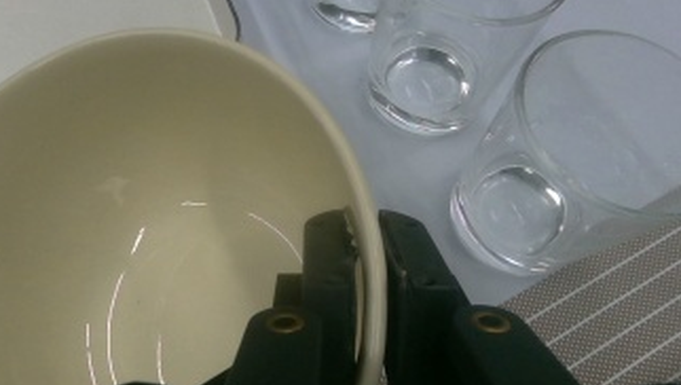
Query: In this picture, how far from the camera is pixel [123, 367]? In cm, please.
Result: around 16.0 cm
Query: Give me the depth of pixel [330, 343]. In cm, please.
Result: around 7.6 cm
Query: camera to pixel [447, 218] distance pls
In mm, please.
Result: around 227 mm
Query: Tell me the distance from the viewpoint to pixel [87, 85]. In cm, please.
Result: around 13.9 cm
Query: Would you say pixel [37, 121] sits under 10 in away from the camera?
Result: yes
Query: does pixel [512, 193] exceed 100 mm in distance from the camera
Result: yes
